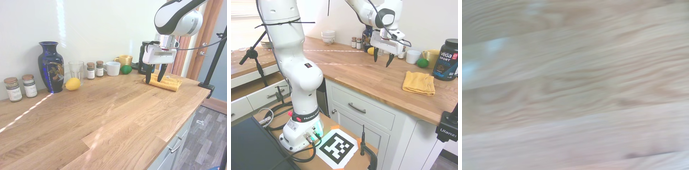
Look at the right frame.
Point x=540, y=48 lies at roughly 24.7 centimetres from the camera.
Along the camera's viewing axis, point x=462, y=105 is 25.2 centimetres out.
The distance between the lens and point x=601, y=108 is 24.0 centimetres.
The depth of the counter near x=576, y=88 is 24.2 centimetres.
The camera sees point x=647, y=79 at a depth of 23.8 centimetres.
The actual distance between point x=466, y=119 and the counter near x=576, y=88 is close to 13.3 centimetres.
